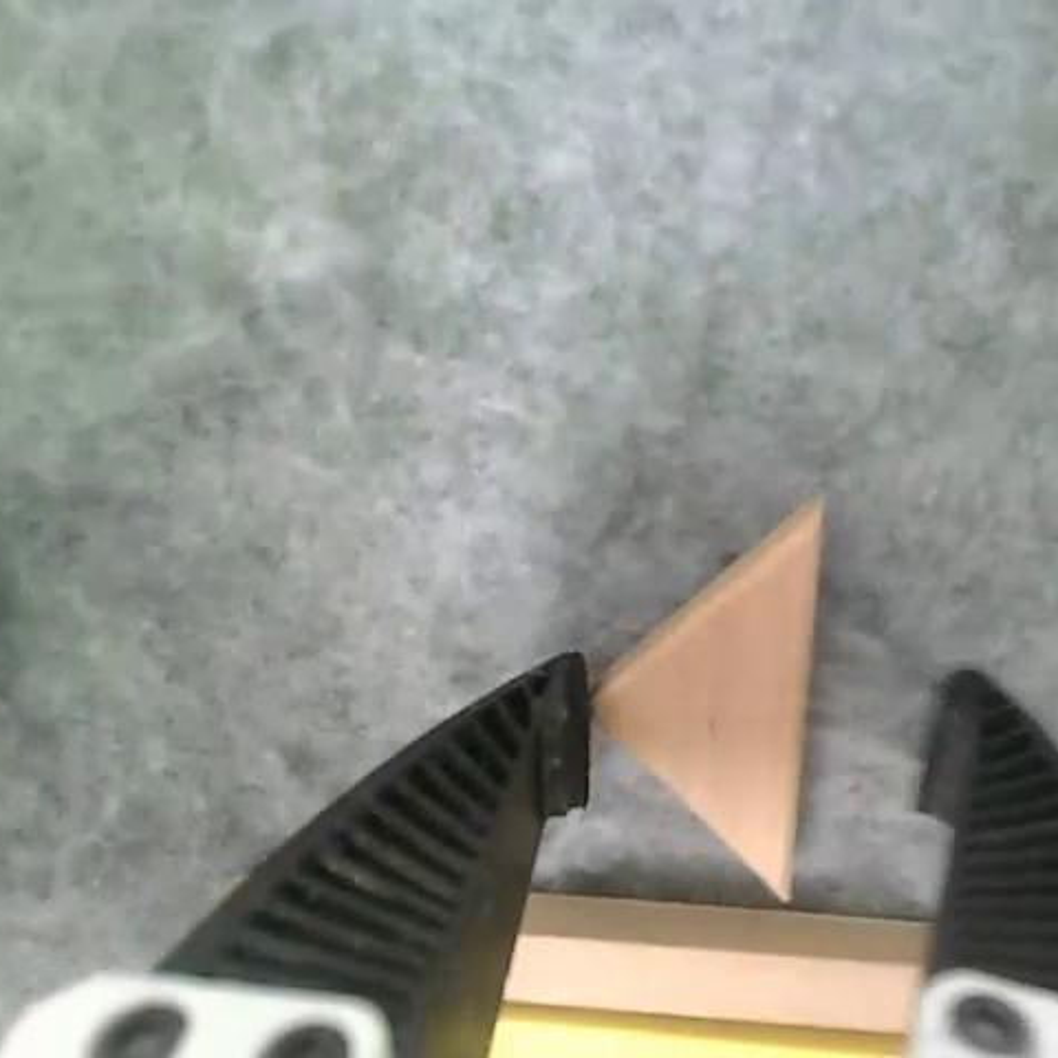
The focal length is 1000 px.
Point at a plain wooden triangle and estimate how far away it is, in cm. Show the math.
Position in the image: (708, 699)
Edges: (601, 681), (806, 700)
Size in the image = sqrt((806 - 601)**2 + (700 - 681)**2) = 206 px
Actual size ~ 2.4 cm
Depth = focal length * actual size / size in the image = 1000 * 2.4 / 206 = 11.7 cm
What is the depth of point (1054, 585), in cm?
11.6
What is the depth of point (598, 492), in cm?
11.7
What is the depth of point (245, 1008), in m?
0.071
